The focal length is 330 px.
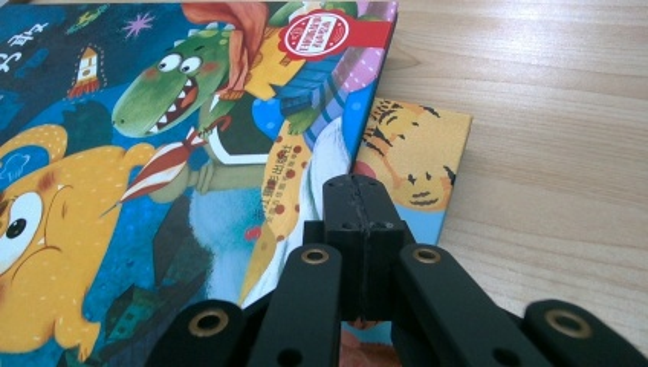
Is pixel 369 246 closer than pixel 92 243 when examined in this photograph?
Yes

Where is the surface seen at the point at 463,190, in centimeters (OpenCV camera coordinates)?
(5.7, 0.3, 13.4)

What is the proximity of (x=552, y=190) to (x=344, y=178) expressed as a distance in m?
0.087

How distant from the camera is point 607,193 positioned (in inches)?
4.80

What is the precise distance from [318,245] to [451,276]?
0.027 metres

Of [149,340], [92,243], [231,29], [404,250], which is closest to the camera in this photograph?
[404,250]

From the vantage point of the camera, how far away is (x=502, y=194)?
0.426 ft

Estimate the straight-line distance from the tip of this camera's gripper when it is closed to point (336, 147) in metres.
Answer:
0.023

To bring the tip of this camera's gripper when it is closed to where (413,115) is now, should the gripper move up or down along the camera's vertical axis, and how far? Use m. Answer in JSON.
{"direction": "up", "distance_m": 0.033}

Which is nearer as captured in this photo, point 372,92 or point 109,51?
point 372,92

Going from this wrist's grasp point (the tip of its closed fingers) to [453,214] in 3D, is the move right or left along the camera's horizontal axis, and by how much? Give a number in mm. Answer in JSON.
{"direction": "right", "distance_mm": 42}

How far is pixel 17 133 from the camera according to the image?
16.2 cm

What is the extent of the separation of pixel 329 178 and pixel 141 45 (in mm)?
144

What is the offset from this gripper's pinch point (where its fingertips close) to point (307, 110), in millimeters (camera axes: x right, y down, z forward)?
(-15, -36, 21)

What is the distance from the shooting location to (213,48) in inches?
6.49

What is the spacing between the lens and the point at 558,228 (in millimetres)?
120

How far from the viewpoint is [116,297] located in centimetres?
10.9

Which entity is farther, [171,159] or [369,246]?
[171,159]

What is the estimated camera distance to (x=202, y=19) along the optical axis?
0.179m

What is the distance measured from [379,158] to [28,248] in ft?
0.453

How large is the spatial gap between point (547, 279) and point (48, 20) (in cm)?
30.6

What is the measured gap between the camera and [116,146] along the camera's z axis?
0.474 feet

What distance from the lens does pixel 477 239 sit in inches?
4.87

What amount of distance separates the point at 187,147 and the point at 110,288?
0.058m

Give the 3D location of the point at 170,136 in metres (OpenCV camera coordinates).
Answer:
(-0.065, -0.020, 0.141)

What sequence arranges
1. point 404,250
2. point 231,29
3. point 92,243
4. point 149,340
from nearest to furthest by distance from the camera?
point 404,250 < point 149,340 < point 92,243 < point 231,29

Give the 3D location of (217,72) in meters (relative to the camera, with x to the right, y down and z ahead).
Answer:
(-0.049, -0.052, 0.155)
